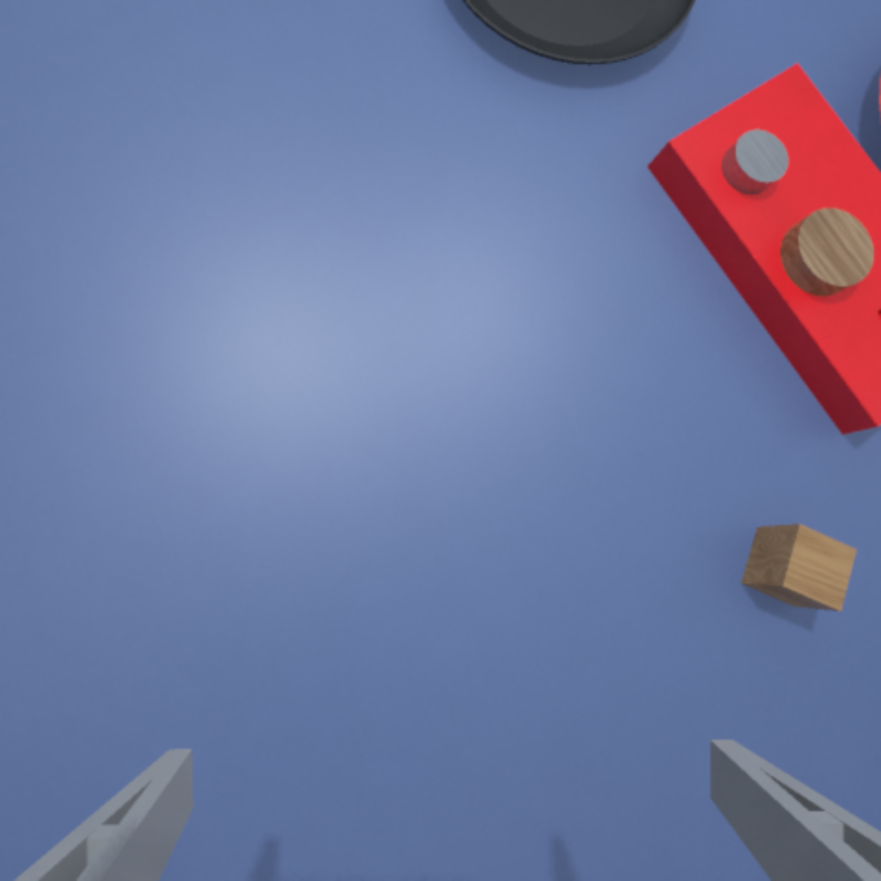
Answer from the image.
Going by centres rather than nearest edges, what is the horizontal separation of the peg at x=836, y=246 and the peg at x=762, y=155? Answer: 0.054m.
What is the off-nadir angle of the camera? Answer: 15 deg.
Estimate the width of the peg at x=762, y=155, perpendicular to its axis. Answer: 0.027m.
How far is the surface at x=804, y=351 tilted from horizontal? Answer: 90 deg.
